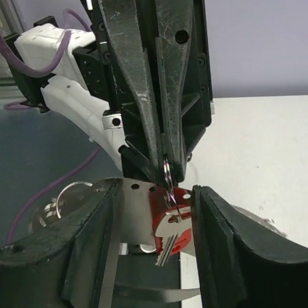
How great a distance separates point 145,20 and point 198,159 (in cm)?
43.8

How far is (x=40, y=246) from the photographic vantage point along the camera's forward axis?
0.077 metres

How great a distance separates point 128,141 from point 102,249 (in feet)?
0.354

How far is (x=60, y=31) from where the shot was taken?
43.3cm

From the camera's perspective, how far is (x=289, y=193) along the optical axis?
1.769 feet

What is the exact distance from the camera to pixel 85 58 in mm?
339

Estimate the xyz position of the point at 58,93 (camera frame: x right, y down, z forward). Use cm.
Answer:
(-14.8, -9.4, 49.5)

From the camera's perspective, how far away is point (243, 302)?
6.5cm

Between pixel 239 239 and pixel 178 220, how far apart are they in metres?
0.071

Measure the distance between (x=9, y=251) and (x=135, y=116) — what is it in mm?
142

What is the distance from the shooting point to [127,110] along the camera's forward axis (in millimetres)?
207

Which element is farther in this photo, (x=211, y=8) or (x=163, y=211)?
(x=211, y=8)

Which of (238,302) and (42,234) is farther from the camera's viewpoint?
(42,234)

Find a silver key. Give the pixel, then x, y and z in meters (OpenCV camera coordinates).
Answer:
(168, 239), at (0.007, 0.042, 0.155)

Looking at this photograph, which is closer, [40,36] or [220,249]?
[220,249]

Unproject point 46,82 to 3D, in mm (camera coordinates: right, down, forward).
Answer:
(-169, -114, 502)

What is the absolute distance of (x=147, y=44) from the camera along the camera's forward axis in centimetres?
18.2

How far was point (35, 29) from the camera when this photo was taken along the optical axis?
1.520ft

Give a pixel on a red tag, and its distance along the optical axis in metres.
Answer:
(179, 203), 0.151 metres
